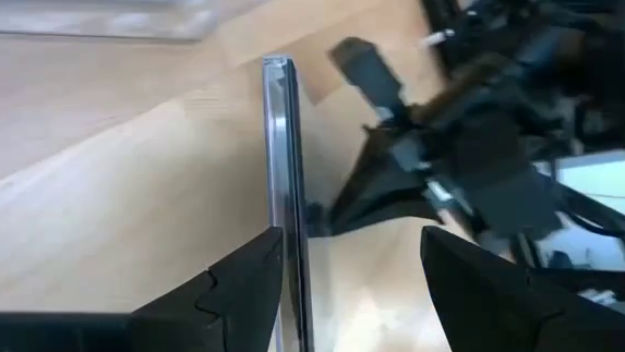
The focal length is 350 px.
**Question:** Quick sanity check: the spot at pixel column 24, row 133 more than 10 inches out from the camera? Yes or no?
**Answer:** no

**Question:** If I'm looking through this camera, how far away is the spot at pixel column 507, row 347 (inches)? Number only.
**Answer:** 2.5

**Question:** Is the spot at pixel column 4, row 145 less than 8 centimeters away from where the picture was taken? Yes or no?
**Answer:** no

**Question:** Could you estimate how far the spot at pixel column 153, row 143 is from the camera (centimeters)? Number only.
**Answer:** 18.1

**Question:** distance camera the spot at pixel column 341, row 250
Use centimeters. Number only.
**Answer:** 27.8

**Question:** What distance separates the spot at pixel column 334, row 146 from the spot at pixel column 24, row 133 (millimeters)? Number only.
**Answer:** 195

